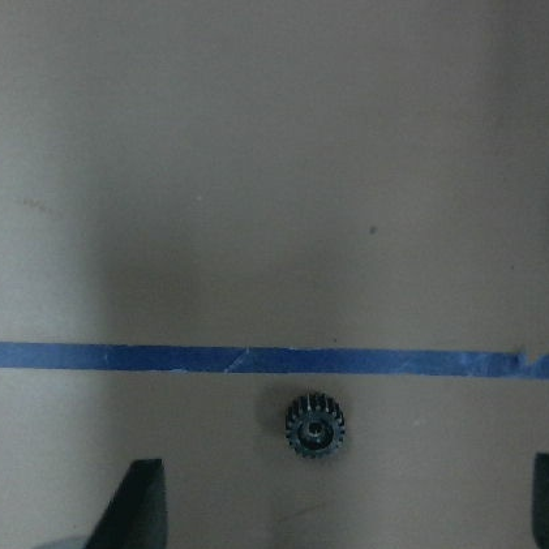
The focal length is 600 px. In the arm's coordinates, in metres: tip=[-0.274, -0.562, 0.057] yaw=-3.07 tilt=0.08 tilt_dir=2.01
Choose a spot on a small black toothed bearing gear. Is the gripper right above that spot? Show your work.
Small black toothed bearing gear: pixel (316, 432)
Going straight down, the gripper lands at: (327, 374)
Gap right in the image ≈ -0.005 m
Gap up in the image ≈ -0.021 m
Image right, in the arm's axes = (cos(yaw), sin(yaw)) = (cos(-3.07), sin(-3.07)) = (-0.997, -0.072)
Image up, in the arm's axes = (-sin(yaw), cos(yaw)) = (0.072, -0.997)
Move = gap right × image right + gap up × image up = -0.005 × (-0.997, -0.072) + (-0.021) × (0.072, -0.997) = (0.003, 0.021) m
New position = tip + move = (-0.274, -0.562) + (0.003, 0.021) = (-0.271, -0.541) m
Distance to move = √(0.003² + 0.021²) = 0.021 m
Lined up (within 0.02 m)? 0.021 ≥ 0.02, so no
